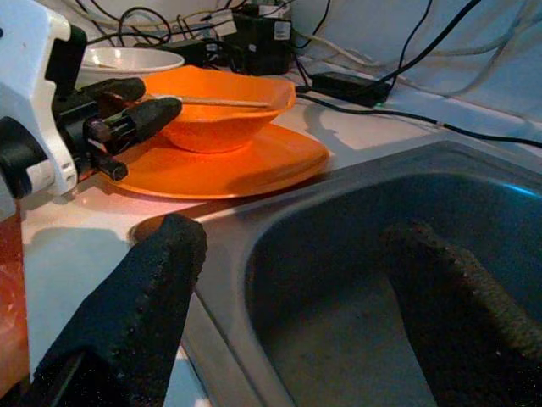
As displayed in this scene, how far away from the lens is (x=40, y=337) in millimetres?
178

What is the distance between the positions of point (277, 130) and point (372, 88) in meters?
0.231

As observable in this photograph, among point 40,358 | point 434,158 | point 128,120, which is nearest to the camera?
point 40,358

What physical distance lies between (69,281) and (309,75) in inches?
22.70

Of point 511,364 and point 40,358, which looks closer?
point 511,364

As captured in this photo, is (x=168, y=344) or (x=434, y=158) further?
(x=434, y=158)

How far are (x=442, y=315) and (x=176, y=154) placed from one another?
31.0 centimetres

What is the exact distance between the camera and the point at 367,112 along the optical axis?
0.518 meters

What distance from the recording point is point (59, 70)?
194 millimetres

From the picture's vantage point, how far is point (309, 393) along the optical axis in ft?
1.073

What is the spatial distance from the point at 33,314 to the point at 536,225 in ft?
1.432

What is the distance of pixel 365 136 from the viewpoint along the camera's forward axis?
450 mm

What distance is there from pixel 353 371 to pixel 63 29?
368mm

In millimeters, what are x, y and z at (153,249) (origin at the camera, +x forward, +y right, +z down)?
(75, -26, 11)

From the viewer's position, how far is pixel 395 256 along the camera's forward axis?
0.297ft

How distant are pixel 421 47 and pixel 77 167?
0.482 m

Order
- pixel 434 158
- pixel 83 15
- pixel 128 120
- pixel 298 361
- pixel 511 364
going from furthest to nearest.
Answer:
1. pixel 83 15
2. pixel 434 158
3. pixel 298 361
4. pixel 128 120
5. pixel 511 364

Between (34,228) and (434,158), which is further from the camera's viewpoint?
(434,158)

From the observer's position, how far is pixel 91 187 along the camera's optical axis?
0.303m

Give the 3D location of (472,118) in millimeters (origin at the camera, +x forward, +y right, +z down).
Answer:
(460, 276, -111)

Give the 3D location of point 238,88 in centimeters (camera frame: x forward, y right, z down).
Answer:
(42.0, -3.8, -13.7)

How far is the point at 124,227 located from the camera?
256mm

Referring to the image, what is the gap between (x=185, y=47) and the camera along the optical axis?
56.5 centimetres
